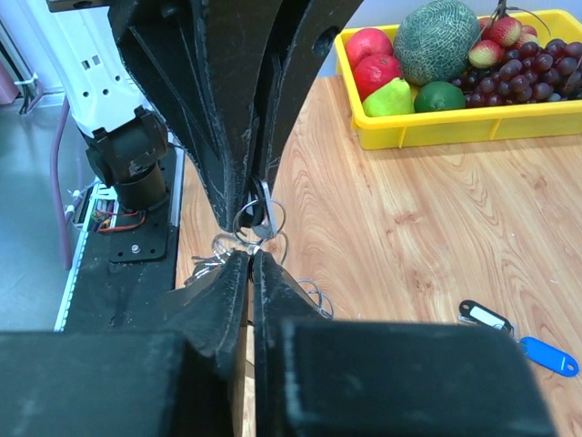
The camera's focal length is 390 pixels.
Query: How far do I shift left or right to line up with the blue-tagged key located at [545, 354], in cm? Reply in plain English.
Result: To be in line with the blue-tagged key located at [545, 354], the fingertips should slide 28.1 cm to the right.
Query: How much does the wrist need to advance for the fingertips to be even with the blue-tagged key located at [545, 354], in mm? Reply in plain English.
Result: Looking down the gripper's axis, the fingertips are behind the blue-tagged key located at [545, 354] by 51 mm.
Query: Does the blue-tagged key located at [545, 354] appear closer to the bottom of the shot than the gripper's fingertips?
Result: Yes.
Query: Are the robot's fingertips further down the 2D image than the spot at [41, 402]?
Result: No.
